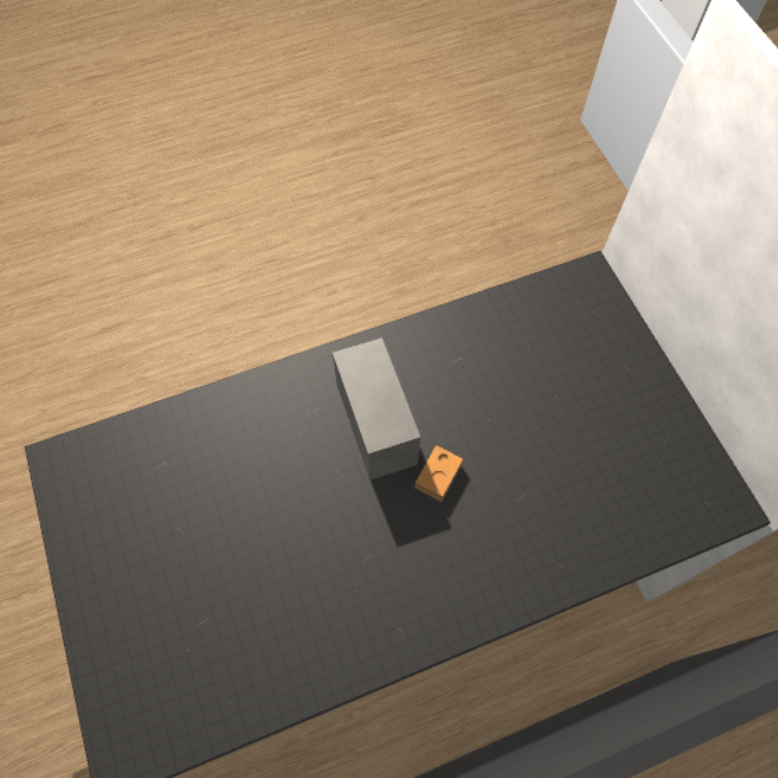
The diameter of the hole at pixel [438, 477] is 2cm.
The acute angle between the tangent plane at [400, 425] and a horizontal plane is 0 degrees.
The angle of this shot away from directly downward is 25 degrees.
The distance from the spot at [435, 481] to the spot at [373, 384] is 18cm.
